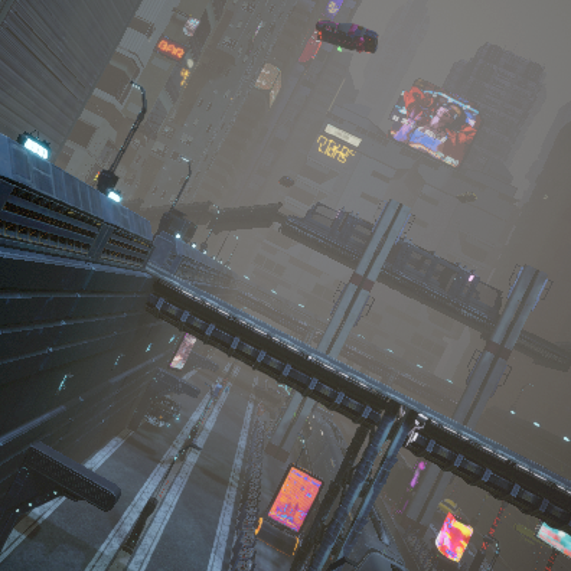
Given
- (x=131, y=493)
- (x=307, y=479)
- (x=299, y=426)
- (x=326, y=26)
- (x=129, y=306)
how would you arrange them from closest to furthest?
(x=129, y=306), (x=131, y=493), (x=326, y=26), (x=307, y=479), (x=299, y=426)

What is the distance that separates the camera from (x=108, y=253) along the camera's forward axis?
15867 mm

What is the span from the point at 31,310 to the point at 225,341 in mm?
11012

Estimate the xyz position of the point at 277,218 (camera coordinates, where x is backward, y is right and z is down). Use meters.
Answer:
(-48.67, -1.04, -7.22)

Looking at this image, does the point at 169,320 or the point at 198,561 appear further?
the point at 198,561

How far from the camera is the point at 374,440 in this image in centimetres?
2166

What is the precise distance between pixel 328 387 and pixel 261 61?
2655 inches

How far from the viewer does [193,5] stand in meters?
50.5

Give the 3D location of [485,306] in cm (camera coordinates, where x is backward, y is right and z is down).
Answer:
(-4672, 1911, 187)

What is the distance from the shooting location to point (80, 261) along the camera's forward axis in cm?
1343

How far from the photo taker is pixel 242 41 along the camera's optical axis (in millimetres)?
65412

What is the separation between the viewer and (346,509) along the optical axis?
21.5 meters

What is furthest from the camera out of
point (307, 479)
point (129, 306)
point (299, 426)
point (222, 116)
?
point (222, 116)

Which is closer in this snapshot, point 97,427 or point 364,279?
point 97,427

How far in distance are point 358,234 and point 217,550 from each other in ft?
114

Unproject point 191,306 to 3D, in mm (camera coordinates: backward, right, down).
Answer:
(-21332, -4493, 932)

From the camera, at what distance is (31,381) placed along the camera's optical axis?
1401 centimetres

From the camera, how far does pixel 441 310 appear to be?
49439mm

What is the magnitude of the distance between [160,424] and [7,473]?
1968 centimetres

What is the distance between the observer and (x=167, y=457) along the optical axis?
33.0m

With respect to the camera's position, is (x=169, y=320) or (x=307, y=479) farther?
(x=307, y=479)

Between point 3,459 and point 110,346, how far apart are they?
6138mm

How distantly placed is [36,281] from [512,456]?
21646 mm
